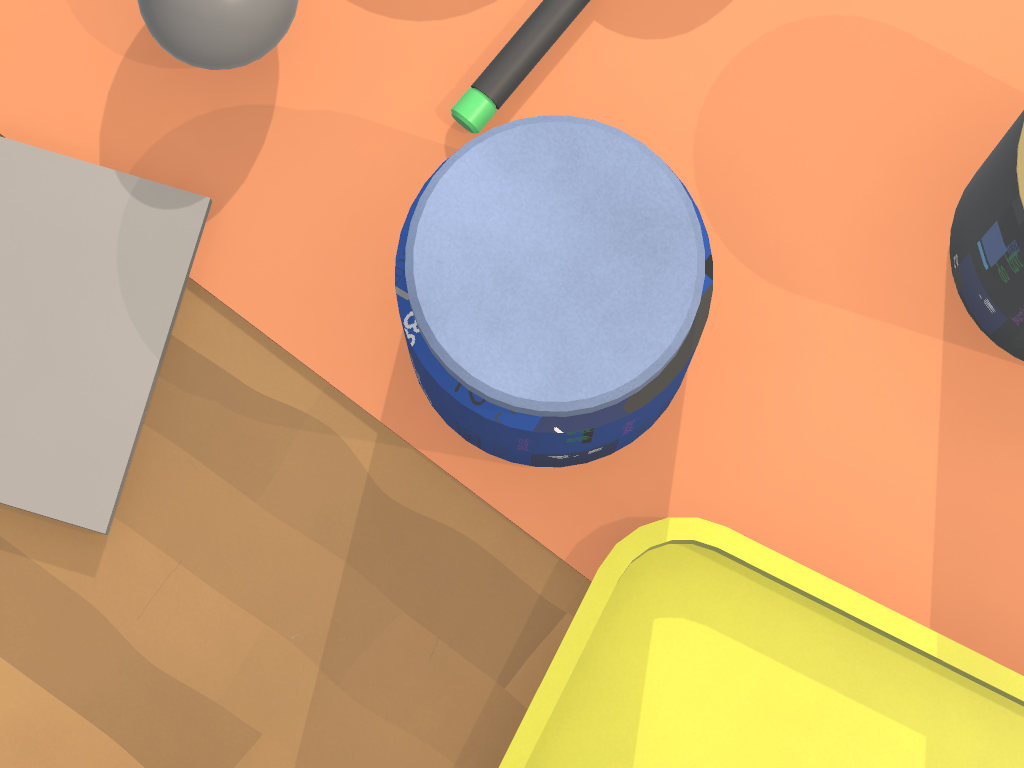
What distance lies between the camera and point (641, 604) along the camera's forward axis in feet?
2.710

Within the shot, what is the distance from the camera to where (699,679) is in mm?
824

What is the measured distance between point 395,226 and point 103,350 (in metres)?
0.085

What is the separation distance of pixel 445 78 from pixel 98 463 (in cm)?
13.9

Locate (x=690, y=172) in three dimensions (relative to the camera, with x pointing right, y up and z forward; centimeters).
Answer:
(4.8, 5.7, 84.4)

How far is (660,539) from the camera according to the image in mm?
815

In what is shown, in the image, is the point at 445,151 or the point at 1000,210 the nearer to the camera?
the point at 1000,210

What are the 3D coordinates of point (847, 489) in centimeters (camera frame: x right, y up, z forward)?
(8.9, -2.8, 83.3)

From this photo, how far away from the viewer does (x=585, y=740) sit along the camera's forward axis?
2.696 ft

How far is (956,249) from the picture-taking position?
823 mm

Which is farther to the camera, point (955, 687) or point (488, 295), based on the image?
point (955, 687)

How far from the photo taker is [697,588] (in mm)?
827

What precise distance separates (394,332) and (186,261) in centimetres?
5.9

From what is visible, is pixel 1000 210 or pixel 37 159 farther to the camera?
pixel 37 159

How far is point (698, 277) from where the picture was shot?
730 mm

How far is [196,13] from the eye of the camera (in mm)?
809

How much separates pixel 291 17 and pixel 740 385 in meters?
0.154

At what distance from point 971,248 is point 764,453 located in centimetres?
8.1

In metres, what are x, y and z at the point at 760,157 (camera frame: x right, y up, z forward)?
(0.067, 0.061, 0.844)

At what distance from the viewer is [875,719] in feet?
2.698

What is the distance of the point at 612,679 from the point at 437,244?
0.495ft
